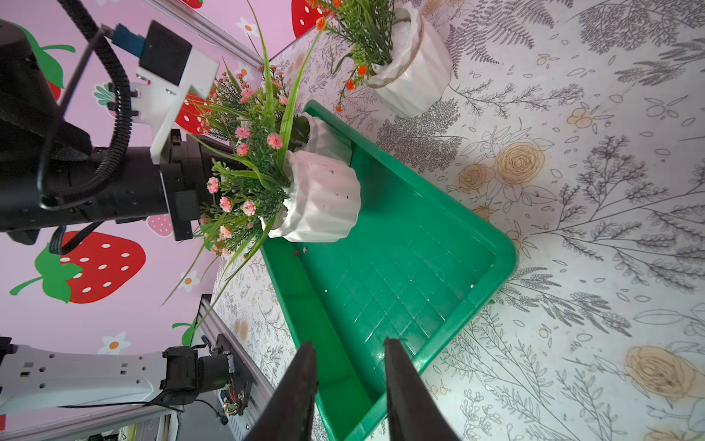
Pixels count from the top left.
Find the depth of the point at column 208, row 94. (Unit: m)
0.192 m
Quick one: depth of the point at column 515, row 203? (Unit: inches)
8.9 in
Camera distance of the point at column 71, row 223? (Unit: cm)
19.0 cm
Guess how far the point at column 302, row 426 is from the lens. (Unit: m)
0.068 m
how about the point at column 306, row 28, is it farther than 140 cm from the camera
no
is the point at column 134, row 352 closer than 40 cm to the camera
no
